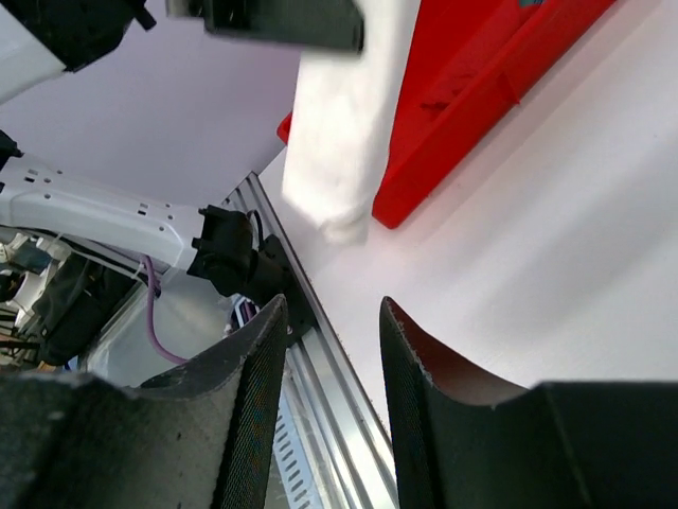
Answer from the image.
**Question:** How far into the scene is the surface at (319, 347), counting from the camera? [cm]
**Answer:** 49.3 centimetres

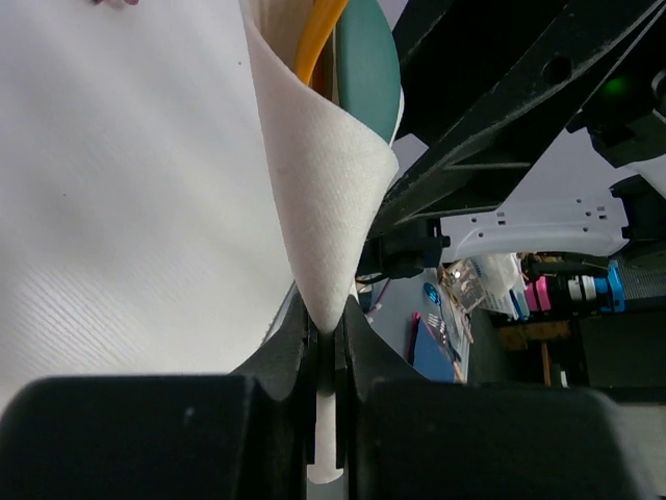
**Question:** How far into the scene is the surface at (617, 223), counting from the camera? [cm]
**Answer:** 42.5 centimetres

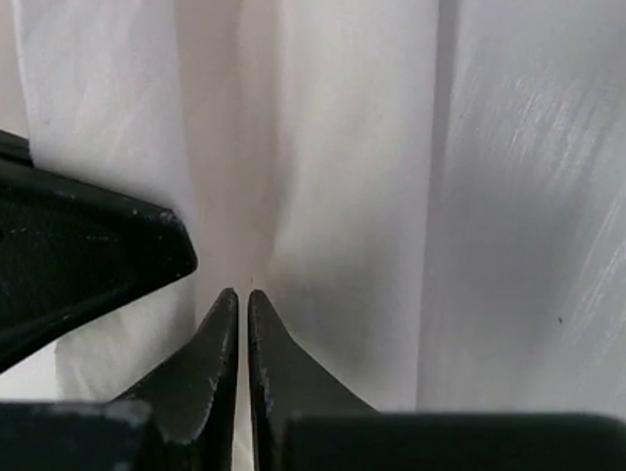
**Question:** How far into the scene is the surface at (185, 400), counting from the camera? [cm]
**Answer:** 8.0 centimetres

